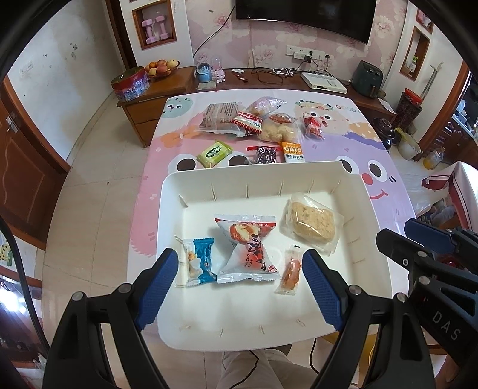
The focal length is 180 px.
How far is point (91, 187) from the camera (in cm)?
117.1
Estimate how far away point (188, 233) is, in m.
0.305
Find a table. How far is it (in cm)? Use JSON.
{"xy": [329, 156], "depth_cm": 38.0}
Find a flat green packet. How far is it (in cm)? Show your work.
Location: (215, 153)
Edge pixels: (201, 164), (227, 144)
Size in the image = √((227 − 201)² + (164 − 144)²) = 33 px
Real size ≈ 7.0 cm
Distance = focal length × real size / size in the image = 180 × 7.0 / 33 = 38.2 cm
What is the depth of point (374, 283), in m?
0.206
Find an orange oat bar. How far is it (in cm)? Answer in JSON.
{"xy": [293, 151], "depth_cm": 36.2}
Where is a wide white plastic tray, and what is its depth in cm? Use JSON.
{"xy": [370, 209], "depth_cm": 22.7}
